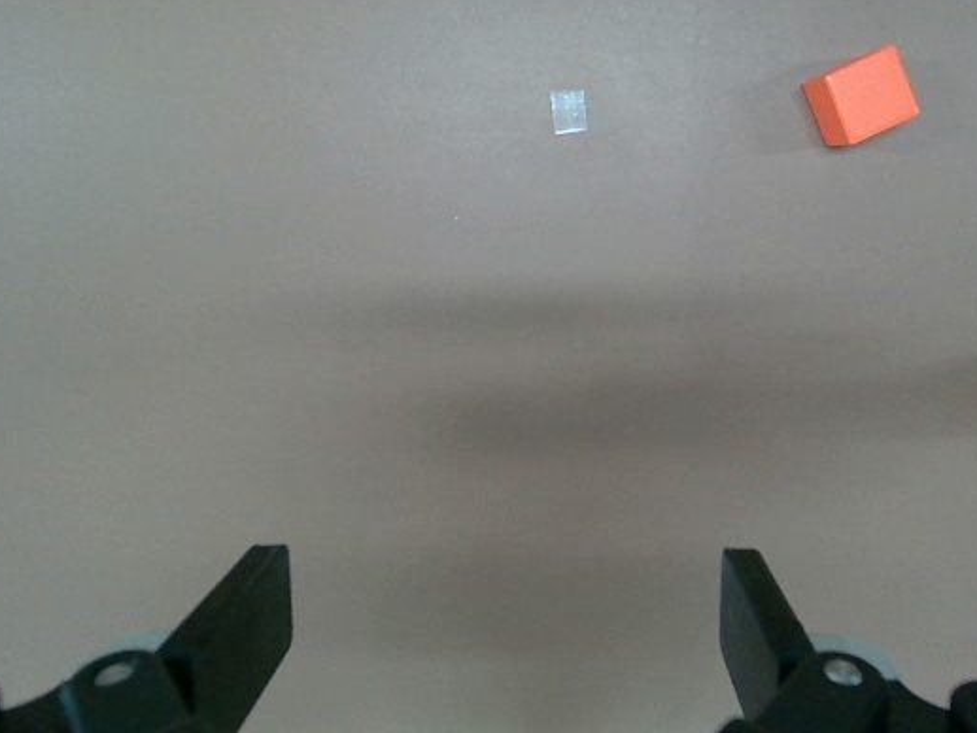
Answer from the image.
To line the hand up with the orange cube, how far left or right, and how far up or down?
Answer:
right 212 millimetres, then up 157 millimetres
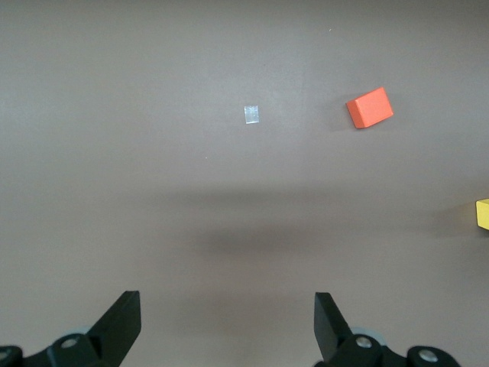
To line the hand up with the orange cube, how far left or right, and how far up or down?
Answer:
right 207 millimetres, then up 160 millimetres
